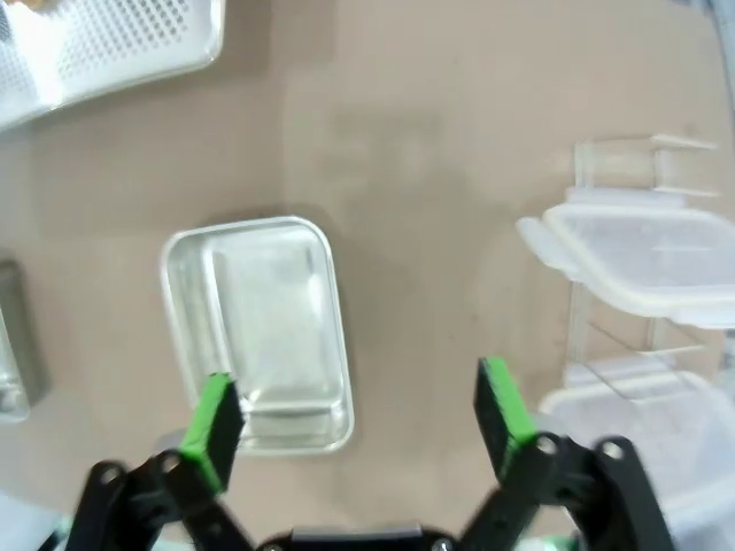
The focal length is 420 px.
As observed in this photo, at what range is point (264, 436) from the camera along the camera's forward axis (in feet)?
1.168

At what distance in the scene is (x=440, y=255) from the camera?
320 millimetres

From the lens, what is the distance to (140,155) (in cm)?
30.8

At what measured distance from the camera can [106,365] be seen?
35.0 cm

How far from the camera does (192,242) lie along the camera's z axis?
0.321 m

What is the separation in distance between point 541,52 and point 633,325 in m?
0.252

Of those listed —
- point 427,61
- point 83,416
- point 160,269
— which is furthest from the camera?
point 83,416

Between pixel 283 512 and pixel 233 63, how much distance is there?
0.419 m

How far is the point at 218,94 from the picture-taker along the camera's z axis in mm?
298

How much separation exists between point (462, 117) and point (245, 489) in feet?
1.293

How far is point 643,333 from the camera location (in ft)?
1.081

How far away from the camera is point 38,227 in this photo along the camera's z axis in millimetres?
325

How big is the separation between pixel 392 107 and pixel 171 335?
26.8cm

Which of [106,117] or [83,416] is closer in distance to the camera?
[106,117]

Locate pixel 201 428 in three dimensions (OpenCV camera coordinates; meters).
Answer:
(-0.047, 0.041, 0.105)

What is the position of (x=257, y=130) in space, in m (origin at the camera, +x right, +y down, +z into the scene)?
(-0.089, -0.119, 0.303)

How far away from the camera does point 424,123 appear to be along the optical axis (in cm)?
30.1

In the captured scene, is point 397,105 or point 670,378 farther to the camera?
point 670,378

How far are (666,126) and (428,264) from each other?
0.259 meters

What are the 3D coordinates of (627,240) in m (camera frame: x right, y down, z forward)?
(0.209, -0.035, 0.298)

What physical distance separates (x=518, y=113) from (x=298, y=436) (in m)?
0.332

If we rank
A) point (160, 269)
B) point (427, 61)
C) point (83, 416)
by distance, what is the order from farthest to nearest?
point (83, 416) → point (160, 269) → point (427, 61)
